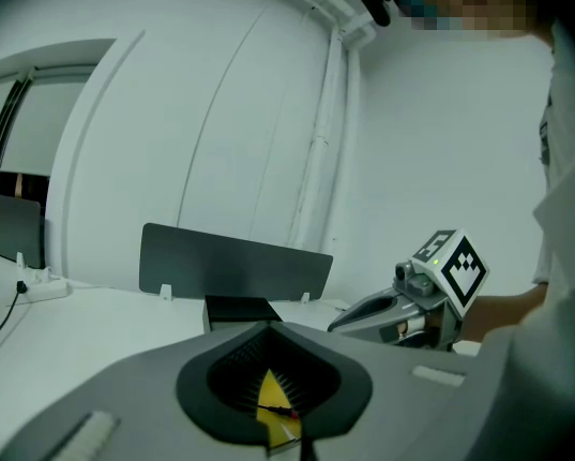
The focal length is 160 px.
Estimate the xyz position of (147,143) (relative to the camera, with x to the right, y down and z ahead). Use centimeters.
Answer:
(-50.6, -33.9, 43.2)

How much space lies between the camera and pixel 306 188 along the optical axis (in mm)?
749

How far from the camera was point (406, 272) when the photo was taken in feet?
0.586

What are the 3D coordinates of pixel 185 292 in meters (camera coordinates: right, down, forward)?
(-0.350, 0.214, 0.469)

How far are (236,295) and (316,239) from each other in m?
0.516

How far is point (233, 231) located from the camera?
0.660 metres

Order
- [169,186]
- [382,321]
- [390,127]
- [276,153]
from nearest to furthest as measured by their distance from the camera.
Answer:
[382,321] → [169,186] → [276,153] → [390,127]

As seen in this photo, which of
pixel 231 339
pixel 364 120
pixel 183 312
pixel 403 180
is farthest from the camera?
pixel 364 120

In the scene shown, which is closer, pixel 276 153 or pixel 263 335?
pixel 263 335

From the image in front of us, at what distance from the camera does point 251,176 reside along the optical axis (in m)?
0.672

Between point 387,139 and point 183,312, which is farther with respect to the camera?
point 387,139

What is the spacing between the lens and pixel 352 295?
889 millimetres

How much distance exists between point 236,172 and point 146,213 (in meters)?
0.392

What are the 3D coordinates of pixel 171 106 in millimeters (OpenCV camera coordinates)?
(-434, -501, 455)

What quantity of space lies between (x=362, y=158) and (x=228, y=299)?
1171mm

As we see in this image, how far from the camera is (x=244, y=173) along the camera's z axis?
2.150 ft

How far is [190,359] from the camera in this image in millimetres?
46

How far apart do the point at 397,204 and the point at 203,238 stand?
95.7cm

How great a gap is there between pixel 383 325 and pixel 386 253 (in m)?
0.799

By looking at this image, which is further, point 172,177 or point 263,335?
point 172,177

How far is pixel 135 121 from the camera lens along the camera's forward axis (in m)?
0.390

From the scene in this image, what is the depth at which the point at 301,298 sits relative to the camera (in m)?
0.743

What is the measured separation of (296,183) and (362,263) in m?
0.584
